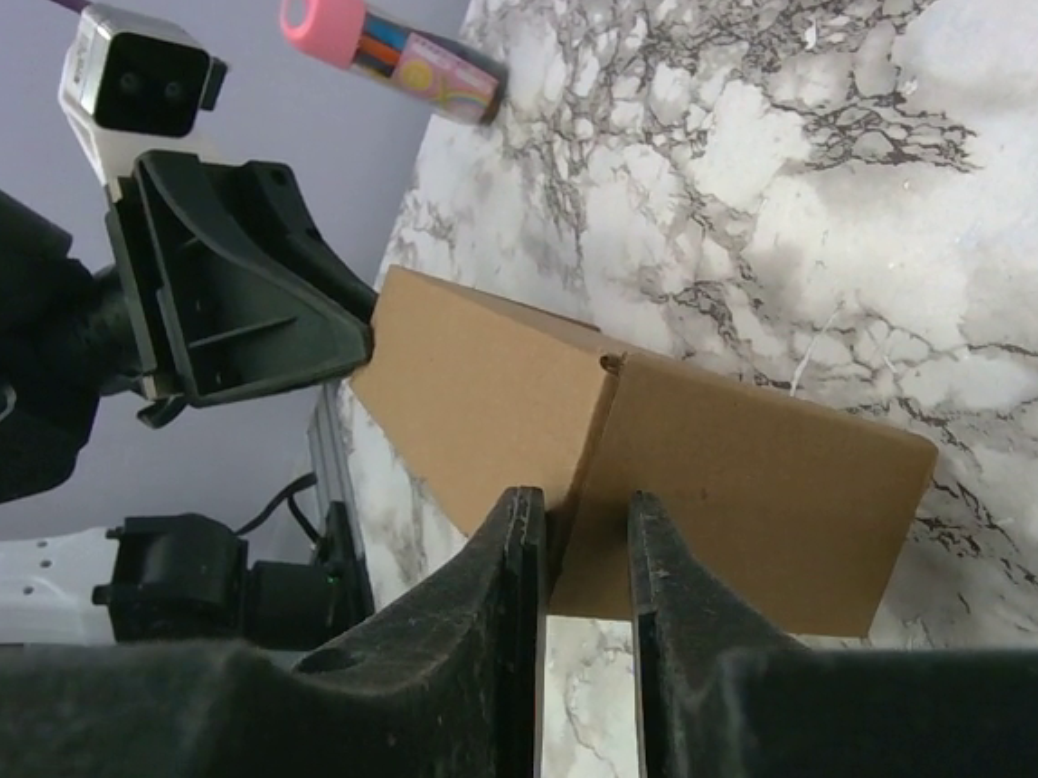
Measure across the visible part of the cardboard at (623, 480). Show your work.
Real size ≈ 5.1 cm
Edge pixels: (578, 614), (665, 357)
Apparent size = √((665 - 578)² + (614 - 357)²) = 271 px
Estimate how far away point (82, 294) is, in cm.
34.4
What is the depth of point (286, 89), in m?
0.649
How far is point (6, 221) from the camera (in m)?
0.329
